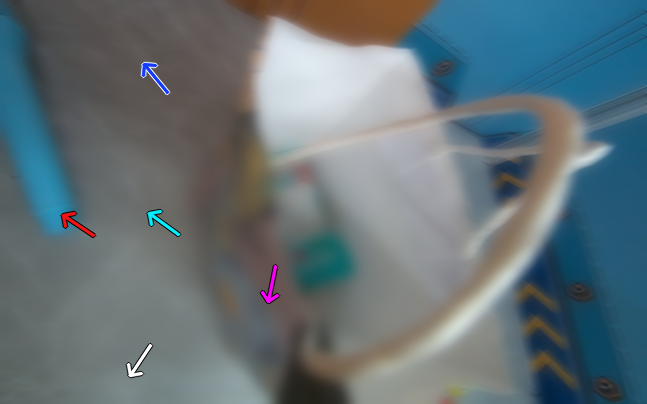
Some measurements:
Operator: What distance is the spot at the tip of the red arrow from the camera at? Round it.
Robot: 24 cm
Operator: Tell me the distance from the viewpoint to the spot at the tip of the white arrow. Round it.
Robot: 26 cm
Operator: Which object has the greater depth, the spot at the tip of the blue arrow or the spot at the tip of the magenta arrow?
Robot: the spot at the tip of the blue arrow
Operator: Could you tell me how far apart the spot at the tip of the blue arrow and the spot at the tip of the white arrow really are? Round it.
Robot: 35 cm
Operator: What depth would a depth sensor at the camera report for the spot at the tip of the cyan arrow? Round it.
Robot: 30 cm
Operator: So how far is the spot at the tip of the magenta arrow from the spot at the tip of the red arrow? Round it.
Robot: 26 cm
